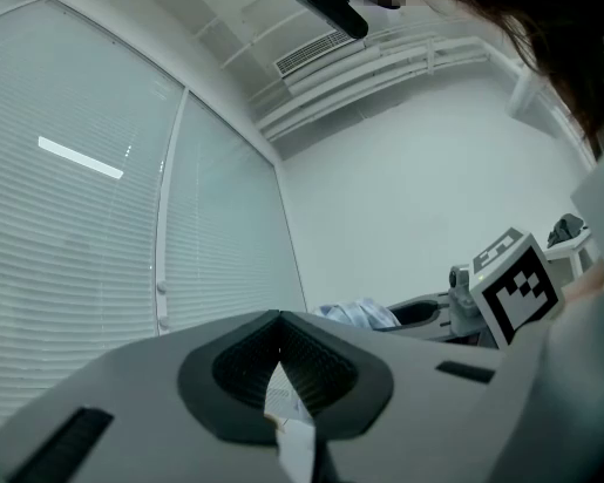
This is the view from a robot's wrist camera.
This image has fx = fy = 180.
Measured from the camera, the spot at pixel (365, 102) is one hundred sixty-four centimetres away.
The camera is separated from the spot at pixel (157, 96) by fifty-four centimetres.
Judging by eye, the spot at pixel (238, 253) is eighty-three centimetres from the camera.
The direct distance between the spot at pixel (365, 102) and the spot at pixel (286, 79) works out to ninety-one centimetres.
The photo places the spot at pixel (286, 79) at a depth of one hundred thirty-four centimetres.
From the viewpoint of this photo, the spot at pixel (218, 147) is ninety-three centimetres away.
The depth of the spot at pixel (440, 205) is one hundred eighteen centimetres.
